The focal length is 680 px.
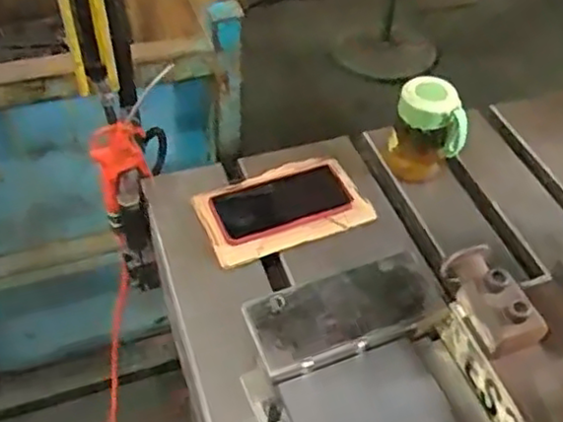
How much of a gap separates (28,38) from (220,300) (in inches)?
61.39

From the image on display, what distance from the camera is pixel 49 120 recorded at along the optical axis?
1.096 metres

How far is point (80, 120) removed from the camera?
3.617 ft

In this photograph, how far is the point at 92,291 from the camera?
4.798ft

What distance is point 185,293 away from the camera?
0.853m

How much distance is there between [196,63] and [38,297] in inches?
25.30

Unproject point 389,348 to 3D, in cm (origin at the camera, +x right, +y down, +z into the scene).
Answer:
(9.2, 11.6, 58.4)

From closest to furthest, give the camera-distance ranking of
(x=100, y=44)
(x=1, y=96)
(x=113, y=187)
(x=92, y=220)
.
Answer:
(x=100, y=44)
(x=113, y=187)
(x=1, y=96)
(x=92, y=220)

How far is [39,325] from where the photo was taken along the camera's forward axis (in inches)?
58.82

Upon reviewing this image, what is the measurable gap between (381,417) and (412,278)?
12.1cm

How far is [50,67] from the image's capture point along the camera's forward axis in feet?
3.152

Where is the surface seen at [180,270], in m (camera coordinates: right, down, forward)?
(-0.125, 0.074, 0.843)

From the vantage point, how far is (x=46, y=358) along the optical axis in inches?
63.39

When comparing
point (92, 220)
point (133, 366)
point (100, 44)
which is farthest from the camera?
point (133, 366)

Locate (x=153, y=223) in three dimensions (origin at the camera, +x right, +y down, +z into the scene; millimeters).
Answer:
(-157, 15, 827)

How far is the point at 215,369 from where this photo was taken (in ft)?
2.846

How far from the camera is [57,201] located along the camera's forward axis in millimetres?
1239

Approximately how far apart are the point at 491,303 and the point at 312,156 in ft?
1.316

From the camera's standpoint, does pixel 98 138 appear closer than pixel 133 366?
Yes

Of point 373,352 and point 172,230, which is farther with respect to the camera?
point 172,230

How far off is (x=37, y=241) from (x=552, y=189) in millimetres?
905

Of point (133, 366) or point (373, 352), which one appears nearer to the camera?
point (373, 352)

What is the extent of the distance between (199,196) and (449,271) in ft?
1.113
